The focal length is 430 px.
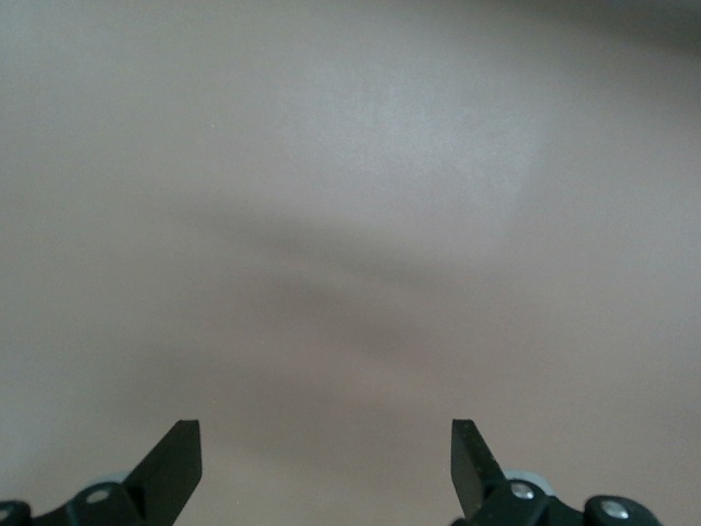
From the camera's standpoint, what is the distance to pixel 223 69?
1.643ft

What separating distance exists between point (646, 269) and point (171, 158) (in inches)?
23.95

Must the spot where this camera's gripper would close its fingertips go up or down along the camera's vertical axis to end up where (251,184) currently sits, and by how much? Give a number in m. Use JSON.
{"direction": "up", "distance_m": 0.166}

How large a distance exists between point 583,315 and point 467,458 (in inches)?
19.27

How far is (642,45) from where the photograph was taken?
47.1cm

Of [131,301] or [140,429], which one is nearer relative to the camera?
[131,301]

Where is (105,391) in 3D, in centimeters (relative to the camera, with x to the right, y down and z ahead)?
(-35.5, 17.7, 60.2)

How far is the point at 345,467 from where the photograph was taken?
0.607 metres

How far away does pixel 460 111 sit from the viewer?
0.497m

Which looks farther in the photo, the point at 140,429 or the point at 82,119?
the point at 140,429

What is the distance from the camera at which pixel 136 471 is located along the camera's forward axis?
115 mm

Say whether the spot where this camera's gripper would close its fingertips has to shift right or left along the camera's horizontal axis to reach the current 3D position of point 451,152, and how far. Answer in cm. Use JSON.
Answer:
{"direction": "right", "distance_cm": 12.7}

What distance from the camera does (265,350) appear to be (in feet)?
1.885

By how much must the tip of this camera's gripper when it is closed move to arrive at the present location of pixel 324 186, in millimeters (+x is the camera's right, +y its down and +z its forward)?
(-26, -162, 360)

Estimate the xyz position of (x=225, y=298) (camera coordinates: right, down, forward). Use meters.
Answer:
(-0.171, 0.041, 0.562)

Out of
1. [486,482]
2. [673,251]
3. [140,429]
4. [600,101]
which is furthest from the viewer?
[140,429]

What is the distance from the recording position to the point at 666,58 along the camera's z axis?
0.472 m

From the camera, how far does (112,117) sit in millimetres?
519

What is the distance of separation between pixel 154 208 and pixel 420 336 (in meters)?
0.381

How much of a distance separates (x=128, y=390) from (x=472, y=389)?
1.580 feet

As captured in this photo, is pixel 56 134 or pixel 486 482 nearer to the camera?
pixel 486 482

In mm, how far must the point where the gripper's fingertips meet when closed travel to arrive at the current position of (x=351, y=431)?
461

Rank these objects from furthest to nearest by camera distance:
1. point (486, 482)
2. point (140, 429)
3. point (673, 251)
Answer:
1. point (140, 429)
2. point (673, 251)
3. point (486, 482)

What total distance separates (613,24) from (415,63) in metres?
0.221

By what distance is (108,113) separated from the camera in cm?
51.8

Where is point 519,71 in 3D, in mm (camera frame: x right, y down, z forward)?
(190, -225, 484)

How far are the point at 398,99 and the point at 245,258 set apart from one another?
272 millimetres
